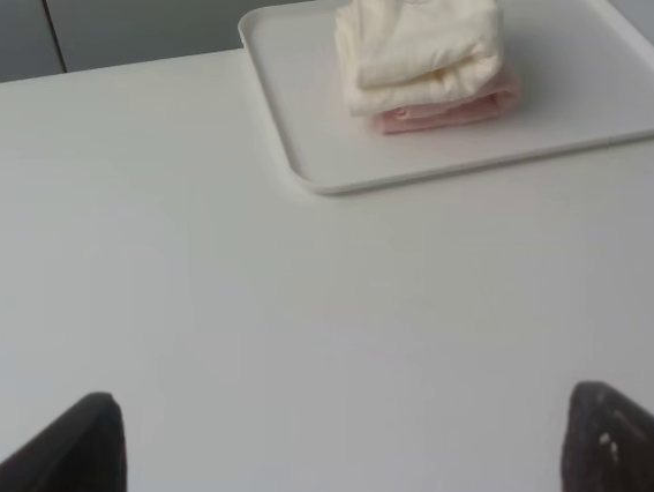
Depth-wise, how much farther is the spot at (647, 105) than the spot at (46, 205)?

4.5 inches

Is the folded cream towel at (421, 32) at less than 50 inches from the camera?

yes

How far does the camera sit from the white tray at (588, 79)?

26.2 inches

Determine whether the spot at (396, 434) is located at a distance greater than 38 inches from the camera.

no

